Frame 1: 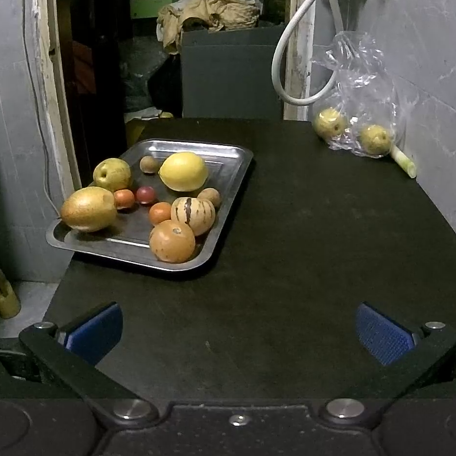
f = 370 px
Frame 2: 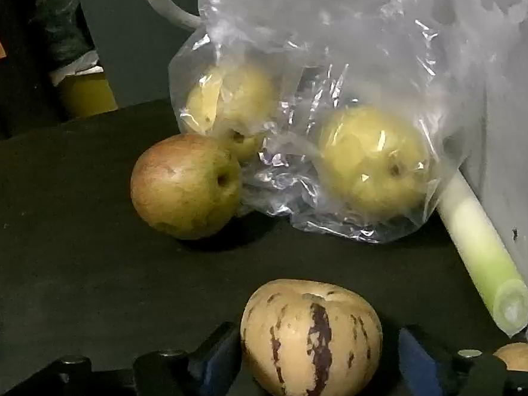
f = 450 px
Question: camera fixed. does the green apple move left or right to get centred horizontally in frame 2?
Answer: Left

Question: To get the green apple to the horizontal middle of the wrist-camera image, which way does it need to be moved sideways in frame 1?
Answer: Right

